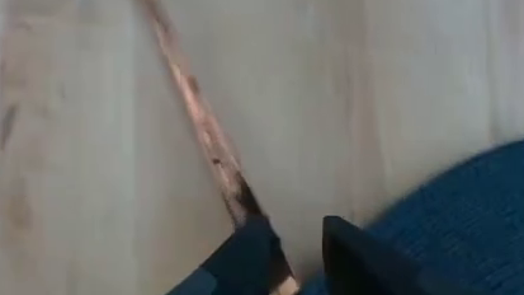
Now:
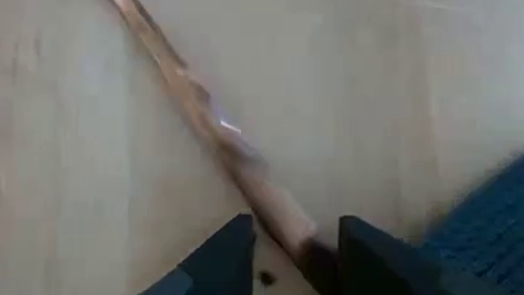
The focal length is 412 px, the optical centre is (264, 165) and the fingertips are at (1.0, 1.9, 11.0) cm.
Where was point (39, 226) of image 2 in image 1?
[65, 238]
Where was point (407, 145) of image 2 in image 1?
[359, 163]
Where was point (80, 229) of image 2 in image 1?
[97, 239]
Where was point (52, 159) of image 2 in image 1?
[75, 182]
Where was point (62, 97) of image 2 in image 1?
[83, 132]
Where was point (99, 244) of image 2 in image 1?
[113, 251]
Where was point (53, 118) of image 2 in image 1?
[76, 149]
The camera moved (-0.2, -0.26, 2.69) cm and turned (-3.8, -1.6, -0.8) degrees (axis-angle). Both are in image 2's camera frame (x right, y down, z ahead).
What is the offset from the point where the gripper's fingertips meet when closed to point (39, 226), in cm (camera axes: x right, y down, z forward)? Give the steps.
In image 1: (65, 238)
Lens distortion: small
Corrected for the turn = (65, 238) rotated by (3.8, 1.6, 0.8) degrees = (80, 207)
Shift in x = 80 - 39 = 41 px
Pixels from centre = 80 - 264 = -184 px
Depth = (focal length * move right - pixels from centre * move ahead) / shift = (412 * (-0.2) - (-184) * 2.69) / 41 = (-82.4 - (-494.96)) / 41 = 412.56 / 41 = 10.1 cm
Right of the camera = (x - centre x) * depth / focal length = (39 - 264) * 10.1 / 412 = -5.5 cm
Down from the camera = (y - centre y) * depth / focal length = (226 - 165) * 10.1 / 412 = 1.5 cm
Offset = (right, down, depth) - fingertips = (-5.5, 1.5, 10.1) - (1.0, 1.9, 11.0) = (-6.5, -0.4, -0.9) cm
If I closed now, would that point be between the fingertips? no
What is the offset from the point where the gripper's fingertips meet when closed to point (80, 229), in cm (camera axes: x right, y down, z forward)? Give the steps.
In image 1: (97, 239)
Lens distortion: small
Corrected for the turn = (97, 239) rotated by (3.8, 1.6, 0.8) degrees = (111, 208)
Shift in x = 111 - 80 = 31 px
Pixels from centre = 111 - 264 = -153 px
Depth = (focal length * move right - pixels from centre * move ahead) / shift = (412 * (-0.2) - (-153) * 2.69) / 31 = (-82.4 - (-411.57)) / 31 = 329.17 / 31 = 10.6 cm
Right of the camera = (x - centre x) * depth / focal length = (80 - 264) * 10.6 / 412 = -4.7 cm
Down from the camera = (y - centre y) * depth / focal length = (229 - 165) * 10.6 / 412 = 1.6 cm
Offset = (right, down, depth) - fingertips = (-4.7, 1.6, 10.6) - (1.0, 1.9, 11.0) = (-5.7, -0.3, -0.4) cm
If I closed now, would that point be between the fingertips? no
